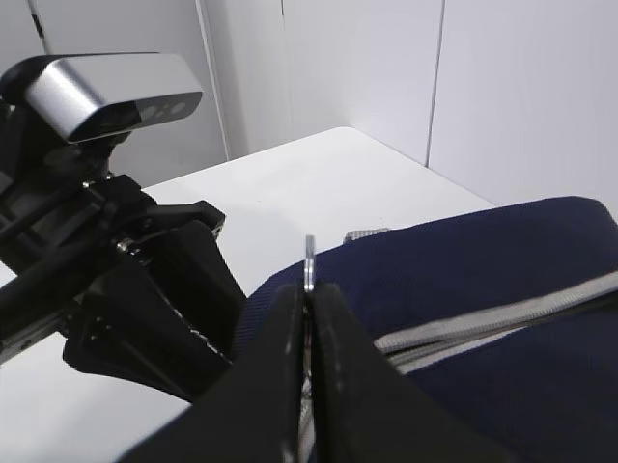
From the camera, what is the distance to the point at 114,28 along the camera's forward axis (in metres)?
1.22

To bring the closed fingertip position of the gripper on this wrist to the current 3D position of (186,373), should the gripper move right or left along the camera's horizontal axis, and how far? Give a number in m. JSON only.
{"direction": "left", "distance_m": 0.049}

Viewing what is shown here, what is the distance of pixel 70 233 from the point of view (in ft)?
0.68

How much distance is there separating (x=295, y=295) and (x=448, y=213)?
56.5 cm

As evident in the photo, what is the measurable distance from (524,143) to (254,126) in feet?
2.87

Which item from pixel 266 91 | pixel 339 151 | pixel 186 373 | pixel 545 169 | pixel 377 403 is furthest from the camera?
pixel 266 91

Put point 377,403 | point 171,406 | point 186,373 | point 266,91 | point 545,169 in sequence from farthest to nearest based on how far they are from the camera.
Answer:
point 266,91, point 545,169, point 171,406, point 186,373, point 377,403

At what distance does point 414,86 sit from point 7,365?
0.61 metres

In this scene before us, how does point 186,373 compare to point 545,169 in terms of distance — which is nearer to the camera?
point 186,373

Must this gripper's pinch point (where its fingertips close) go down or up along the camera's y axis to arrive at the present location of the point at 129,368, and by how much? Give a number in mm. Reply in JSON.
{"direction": "down", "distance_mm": 40}

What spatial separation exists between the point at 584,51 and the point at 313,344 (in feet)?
1.64

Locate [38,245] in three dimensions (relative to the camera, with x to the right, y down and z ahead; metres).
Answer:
(-0.119, 0.014, 0.209)

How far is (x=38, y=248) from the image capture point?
0.684ft

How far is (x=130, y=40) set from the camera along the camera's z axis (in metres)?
1.25

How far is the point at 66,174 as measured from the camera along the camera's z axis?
0.22 meters

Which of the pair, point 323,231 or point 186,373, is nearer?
point 186,373

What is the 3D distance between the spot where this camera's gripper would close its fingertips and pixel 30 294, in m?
0.13

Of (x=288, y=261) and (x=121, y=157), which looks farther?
(x=121, y=157)

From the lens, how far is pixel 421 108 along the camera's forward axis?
714 millimetres

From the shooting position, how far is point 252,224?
25.26 inches

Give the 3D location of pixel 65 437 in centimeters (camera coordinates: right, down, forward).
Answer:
(-20.4, 18.6, 39.5)

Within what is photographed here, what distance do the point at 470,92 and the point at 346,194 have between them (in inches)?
8.51

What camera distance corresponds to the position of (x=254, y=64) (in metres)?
1.19

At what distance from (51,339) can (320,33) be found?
67.3 centimetres

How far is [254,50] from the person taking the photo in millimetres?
1163

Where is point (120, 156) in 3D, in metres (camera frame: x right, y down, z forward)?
(-0.532, -0.159, 1.328)

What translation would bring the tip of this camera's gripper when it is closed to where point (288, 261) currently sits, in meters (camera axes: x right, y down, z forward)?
(-0.027, 0.033, 0.451)
